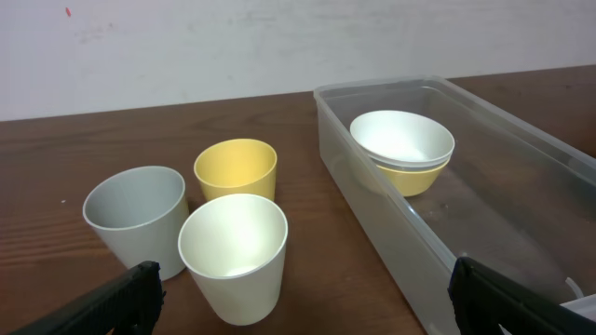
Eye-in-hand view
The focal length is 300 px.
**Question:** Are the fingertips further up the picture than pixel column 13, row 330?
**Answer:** Yes.

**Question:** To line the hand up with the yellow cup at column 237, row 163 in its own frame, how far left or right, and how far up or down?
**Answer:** Left by 7 centimetres; down by 6 centimetres.

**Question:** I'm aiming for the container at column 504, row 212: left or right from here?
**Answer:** Right.

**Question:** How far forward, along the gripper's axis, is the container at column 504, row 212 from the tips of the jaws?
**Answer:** About 21 centimetres.

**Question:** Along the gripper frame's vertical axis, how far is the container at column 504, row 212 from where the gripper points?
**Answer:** Down by 12 centimetres.

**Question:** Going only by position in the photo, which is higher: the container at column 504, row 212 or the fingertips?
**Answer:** The container at column 504, row 212.

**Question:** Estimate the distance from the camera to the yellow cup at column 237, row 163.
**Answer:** About 32 centimetres.

